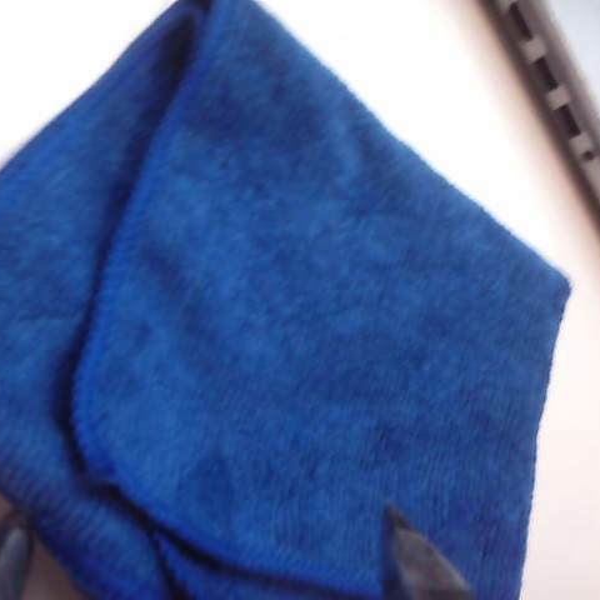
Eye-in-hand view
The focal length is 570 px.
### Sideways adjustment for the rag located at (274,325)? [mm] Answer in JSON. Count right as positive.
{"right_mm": 13}

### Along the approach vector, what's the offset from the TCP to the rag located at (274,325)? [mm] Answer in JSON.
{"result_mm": 62}

